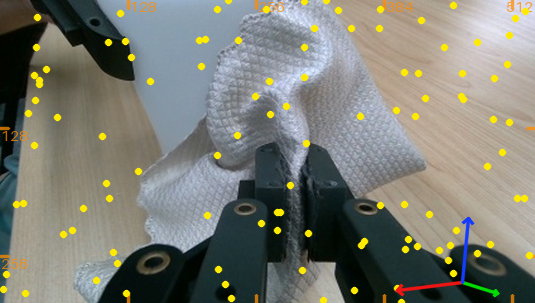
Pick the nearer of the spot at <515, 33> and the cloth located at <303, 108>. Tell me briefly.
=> Going with the cloth located at <303, 108>.
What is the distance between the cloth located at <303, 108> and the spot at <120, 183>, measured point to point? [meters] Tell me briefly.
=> Roughly 0.149 metres in a straight line.
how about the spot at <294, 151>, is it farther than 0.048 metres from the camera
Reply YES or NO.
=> YES
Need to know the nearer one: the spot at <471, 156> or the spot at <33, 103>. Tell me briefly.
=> The spot at <471, 156>, I think.
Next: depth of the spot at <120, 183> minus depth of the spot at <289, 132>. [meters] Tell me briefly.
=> 0.096 metres farther.
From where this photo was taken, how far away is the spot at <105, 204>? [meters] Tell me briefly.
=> Depth: 0.177 metres.
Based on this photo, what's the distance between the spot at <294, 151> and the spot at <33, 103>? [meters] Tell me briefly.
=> It comes to 0.282 metres.
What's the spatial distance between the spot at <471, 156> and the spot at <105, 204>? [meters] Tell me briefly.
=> That's roughly 0.245 metres.
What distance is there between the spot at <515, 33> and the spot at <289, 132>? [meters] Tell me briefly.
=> Straight line: 0.336 metres.
